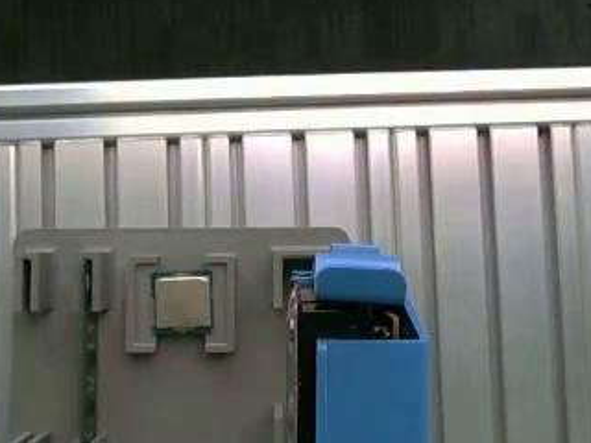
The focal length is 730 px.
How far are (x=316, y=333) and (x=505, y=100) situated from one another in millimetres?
377

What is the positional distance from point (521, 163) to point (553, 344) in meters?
0.12

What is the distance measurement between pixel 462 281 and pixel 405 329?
0.34 metres

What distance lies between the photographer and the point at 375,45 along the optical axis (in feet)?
4.24

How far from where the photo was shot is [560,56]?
4.272 feet

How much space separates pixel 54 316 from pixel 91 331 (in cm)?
2.7

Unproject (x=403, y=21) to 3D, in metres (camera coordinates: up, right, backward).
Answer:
(0.358, 0.194, -1.296)

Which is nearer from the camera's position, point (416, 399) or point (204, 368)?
point (416, 399)

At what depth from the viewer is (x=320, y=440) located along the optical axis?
0.12 m

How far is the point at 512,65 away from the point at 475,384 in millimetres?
964

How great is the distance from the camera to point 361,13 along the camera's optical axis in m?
1.29

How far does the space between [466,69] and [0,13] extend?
2.724 ft

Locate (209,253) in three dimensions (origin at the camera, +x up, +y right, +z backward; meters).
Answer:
(-0.020, -0.052, -0.448)

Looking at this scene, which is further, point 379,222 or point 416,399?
point 379,222

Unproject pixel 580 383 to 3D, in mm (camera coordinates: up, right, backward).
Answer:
(-101, 179, -458)

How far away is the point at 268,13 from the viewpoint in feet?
4.23

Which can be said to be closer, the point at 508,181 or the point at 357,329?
the point at 357,329

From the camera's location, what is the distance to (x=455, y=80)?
0.47 metres

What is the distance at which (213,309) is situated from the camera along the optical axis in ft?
1.44

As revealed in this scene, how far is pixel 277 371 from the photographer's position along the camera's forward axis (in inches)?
17.58

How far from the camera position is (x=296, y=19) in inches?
50.79
